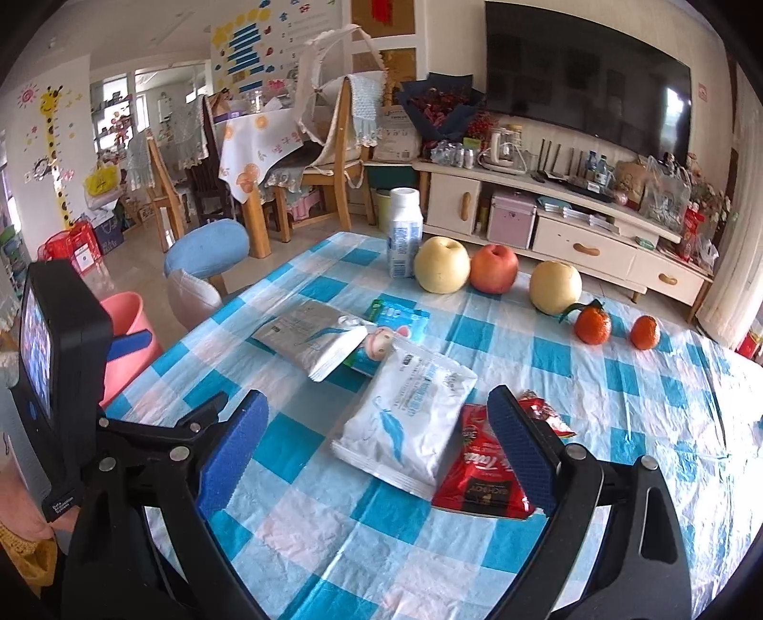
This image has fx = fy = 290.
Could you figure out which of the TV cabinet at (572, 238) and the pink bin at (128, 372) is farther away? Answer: the TV cabinet
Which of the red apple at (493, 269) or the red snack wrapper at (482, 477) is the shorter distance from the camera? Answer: the red snack wrapper
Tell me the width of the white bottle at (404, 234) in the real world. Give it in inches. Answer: about 2.1 inches
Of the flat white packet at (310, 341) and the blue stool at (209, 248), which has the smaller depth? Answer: the flat white packet
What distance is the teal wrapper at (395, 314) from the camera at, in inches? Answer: about 13.7 inches
